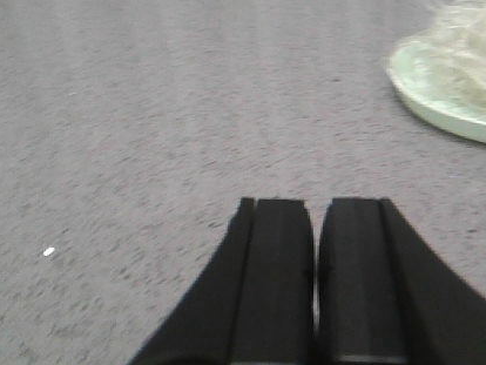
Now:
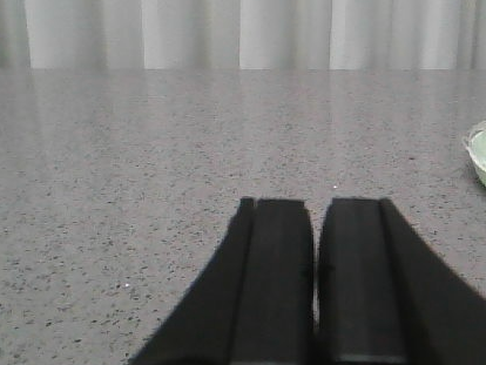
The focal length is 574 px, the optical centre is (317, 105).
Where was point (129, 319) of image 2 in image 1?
[54, 295]
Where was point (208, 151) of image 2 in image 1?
[125, 92]
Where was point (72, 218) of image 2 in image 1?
out of view
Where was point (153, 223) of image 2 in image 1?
[71, 183]
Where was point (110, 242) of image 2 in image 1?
[27, 210]
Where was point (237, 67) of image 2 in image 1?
out of view
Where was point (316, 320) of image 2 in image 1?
on the gripper
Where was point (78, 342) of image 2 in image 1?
[2, 327]
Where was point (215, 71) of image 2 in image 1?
out of view
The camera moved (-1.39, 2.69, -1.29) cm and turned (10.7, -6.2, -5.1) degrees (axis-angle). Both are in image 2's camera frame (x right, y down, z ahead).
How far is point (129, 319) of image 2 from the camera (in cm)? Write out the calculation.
Match in image 1: (54, 295)
Lens distortion: small
Without the rotation = (54, 295) rotated by (-10.7, 6.2, 5.1) degrees = (88, 388)
Disparity in y = 388 - 319 = 69 px
Pixels from centre = 388 - 105 = 283 px
Depth = (focal length × move down - pixels from centre × move ahead) / disparity = (574 × 2.69 - 283 × (-1.29)) / 69 = (1544.06 - (-365.07)) / 69 = 1909.13 / 69 = 27.7 cm
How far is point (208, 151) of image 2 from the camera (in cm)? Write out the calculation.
Match in image 1: (125, 92)
Lens distortion: small
Without the rotation = (125, 92) rotated by (-10.7, 6.2, 5.1) degrees = (187, 185)
Disparity in y = 185 - 151 = 34 px
Pixels from centre = 185 - 105 = 80 px
Depth = (focal length × move down - pixels from centre × move ahead) / disparity = (574 × 2.69 - 80 × (-1.29)) / 34 = (1544.06 - (-103.2)) / 34 = 1647.26 / 34 = 48.4 cm
